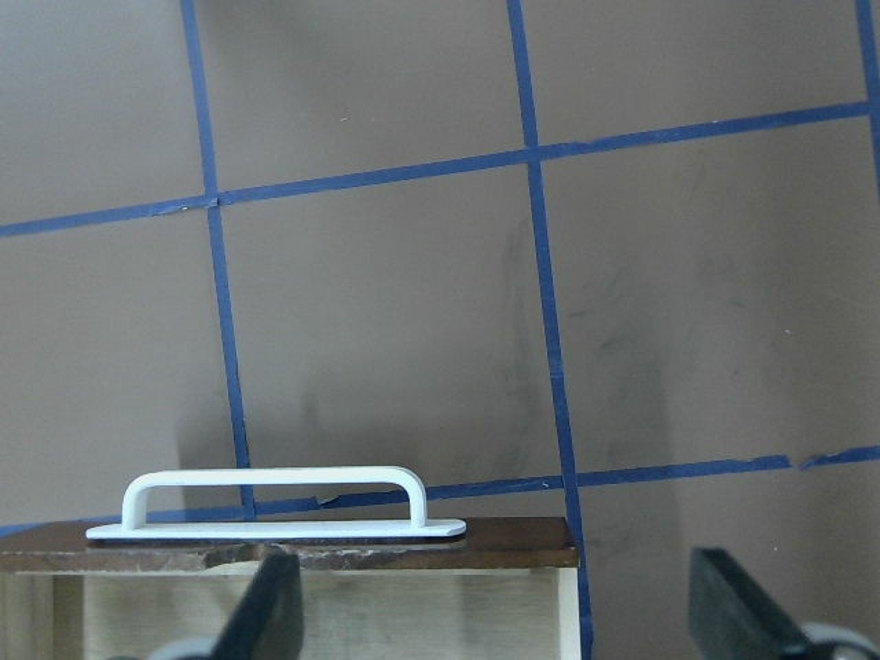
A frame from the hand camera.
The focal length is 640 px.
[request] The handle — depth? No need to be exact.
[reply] around 331 mm
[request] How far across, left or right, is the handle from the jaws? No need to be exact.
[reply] 37 mm left
